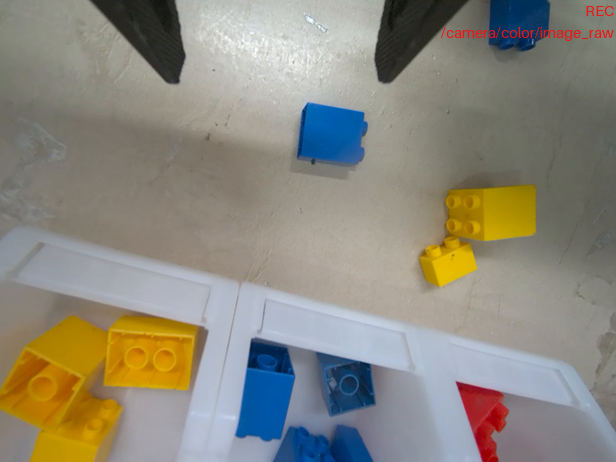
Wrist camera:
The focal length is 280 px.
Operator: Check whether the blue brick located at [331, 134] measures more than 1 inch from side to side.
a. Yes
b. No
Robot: a. Yes
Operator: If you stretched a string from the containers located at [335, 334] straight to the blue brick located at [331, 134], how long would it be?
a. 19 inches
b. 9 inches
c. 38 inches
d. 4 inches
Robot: d. 4 inches
